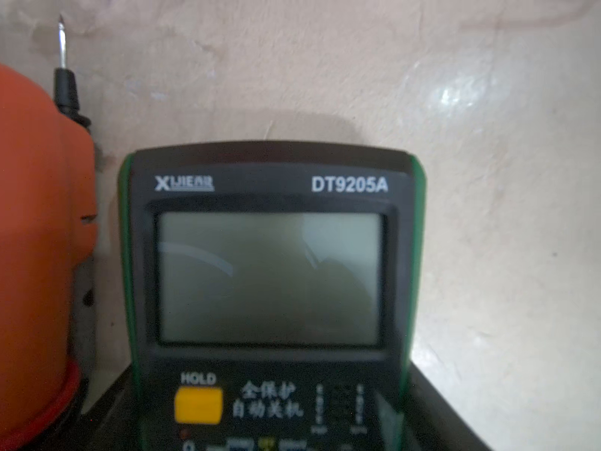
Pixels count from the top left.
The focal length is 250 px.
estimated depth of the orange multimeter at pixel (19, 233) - 2.0 inches
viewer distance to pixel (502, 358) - 3.8 inches
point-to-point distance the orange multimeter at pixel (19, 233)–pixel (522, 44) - 5.8 inches
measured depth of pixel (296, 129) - 3.1 inches
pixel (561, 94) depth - 3.5 inches
